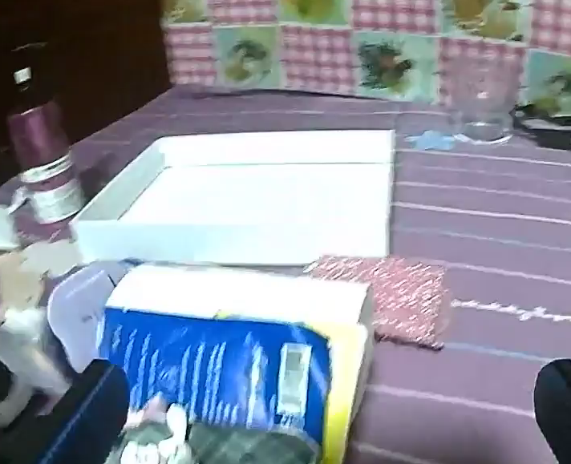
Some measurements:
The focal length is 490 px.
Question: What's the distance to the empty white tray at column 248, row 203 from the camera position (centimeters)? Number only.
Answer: 47.5

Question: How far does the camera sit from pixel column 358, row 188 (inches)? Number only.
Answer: 18.7

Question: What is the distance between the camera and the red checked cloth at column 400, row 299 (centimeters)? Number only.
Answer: 30.3

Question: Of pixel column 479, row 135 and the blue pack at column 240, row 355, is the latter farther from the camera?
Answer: nope

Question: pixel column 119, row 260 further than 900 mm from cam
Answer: nope

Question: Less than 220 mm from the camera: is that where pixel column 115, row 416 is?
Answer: yep

